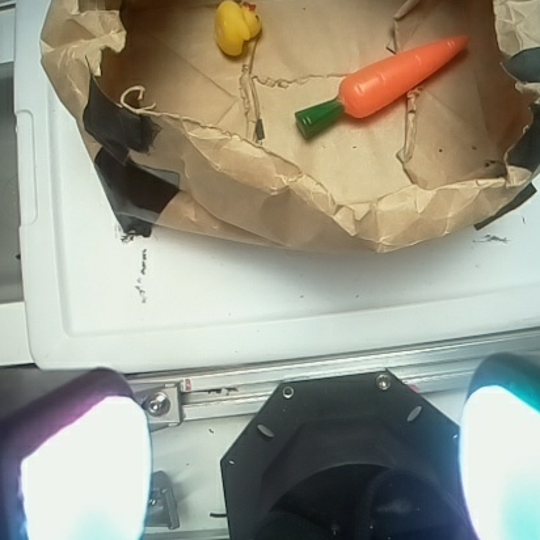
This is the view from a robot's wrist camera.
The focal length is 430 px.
3D dist the yellow duck at (237, 26) to the smooth white counter at (285, 294): 17.6 cm.
the yellow duck at (237, 26) breadth: 3.0 cm.
distance from camera to the carrot at (396, 80): 27.5 cm.
the yellow duck at (237, 26) range from camera: 27.5 cm.
